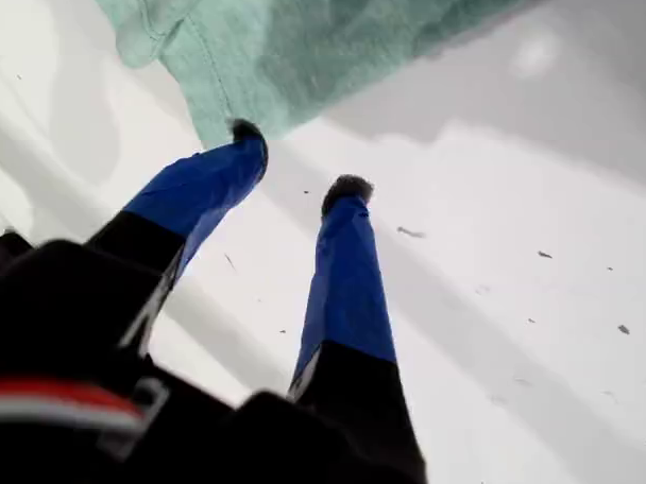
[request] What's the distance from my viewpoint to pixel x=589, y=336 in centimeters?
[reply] About 20.1 centimeters.
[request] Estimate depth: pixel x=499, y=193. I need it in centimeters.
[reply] Around 18.7 centimeters.
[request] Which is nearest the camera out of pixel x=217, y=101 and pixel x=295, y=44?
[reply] Going with pixel x=295, y=44.
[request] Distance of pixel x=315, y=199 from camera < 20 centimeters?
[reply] no
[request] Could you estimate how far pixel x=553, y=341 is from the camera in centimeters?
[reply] About 21.2 centimeters from the camera.
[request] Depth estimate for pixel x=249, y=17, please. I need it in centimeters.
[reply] The camera is 19.4 centimeters from pixel x=249, y=17.
